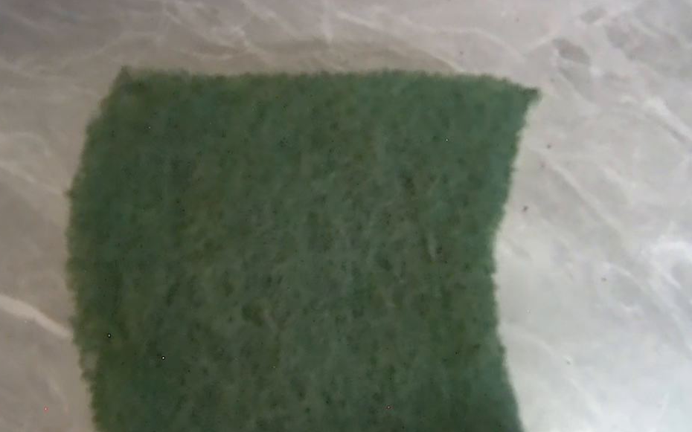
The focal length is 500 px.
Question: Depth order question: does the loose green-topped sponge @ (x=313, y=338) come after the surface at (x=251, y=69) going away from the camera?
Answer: no

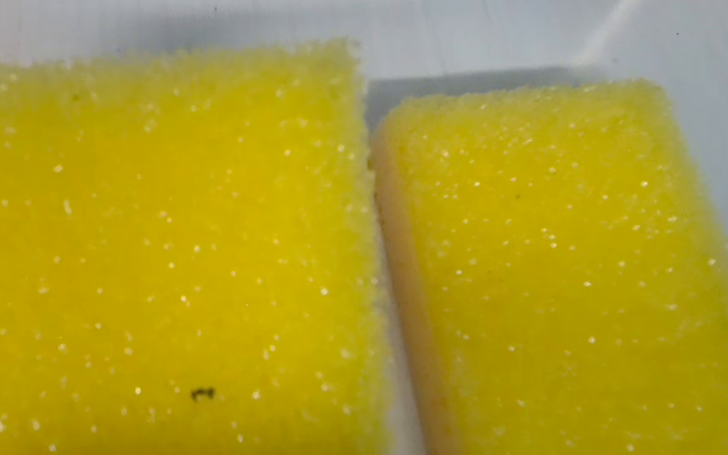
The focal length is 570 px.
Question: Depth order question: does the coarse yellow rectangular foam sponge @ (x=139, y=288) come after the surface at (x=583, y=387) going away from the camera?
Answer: no

